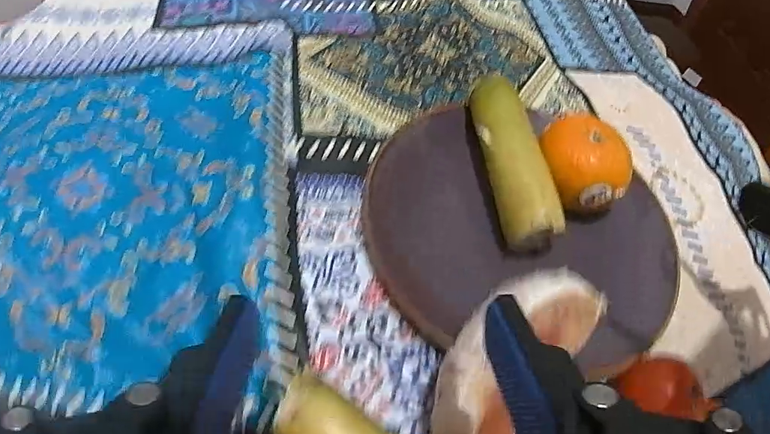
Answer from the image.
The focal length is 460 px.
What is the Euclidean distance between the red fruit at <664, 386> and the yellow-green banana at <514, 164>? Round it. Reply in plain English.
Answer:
It comes to 6 inches.
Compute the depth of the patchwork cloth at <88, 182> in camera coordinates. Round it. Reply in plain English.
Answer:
9 inches or so.
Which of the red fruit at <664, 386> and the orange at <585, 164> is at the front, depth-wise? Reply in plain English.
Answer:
The red fruit is closer.
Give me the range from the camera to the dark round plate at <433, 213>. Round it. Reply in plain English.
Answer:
10 inches from the camera.
